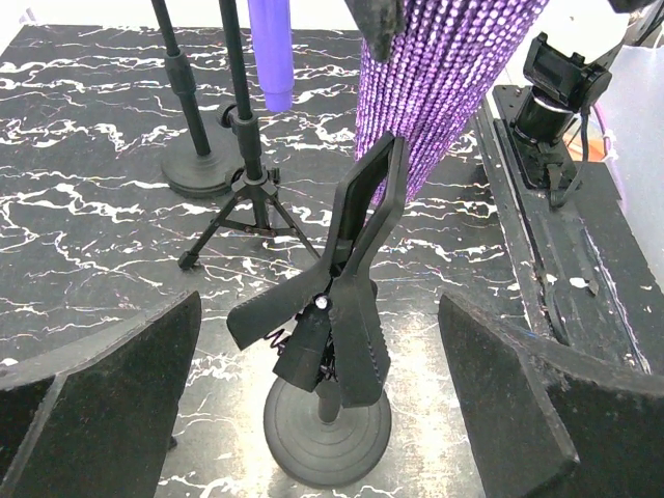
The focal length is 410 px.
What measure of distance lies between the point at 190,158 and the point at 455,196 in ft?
1.065

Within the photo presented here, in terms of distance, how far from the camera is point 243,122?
1.014ft

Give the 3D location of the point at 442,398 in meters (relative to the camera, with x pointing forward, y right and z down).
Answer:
(0.365, 0.107, 0.132)

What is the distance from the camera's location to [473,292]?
424 mm

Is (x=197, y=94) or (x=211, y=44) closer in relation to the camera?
(x=197, y=94)

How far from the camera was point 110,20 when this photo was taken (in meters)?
0.690

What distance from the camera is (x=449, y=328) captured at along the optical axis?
0.449 feet

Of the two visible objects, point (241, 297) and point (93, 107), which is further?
point (93, 107)

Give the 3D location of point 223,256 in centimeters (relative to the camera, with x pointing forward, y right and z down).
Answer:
(43.7, -10.8, 0.5)

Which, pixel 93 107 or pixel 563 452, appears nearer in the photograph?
pixel 563 452

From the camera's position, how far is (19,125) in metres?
0.538

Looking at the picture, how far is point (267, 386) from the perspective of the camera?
366 mm

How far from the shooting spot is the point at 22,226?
0.451 metres

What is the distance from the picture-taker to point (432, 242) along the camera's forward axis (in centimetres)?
45.6

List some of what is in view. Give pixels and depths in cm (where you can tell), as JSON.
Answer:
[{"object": "spring clip", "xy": [358, 239]}, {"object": "tripod stand", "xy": [253, 156], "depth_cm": 34.0}, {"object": "round-base stand", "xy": [327, 430], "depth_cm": 34.7}]

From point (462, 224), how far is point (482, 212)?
0.034 meters

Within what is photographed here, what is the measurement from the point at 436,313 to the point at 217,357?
0.218 m

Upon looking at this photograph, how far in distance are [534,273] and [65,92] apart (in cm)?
66.6
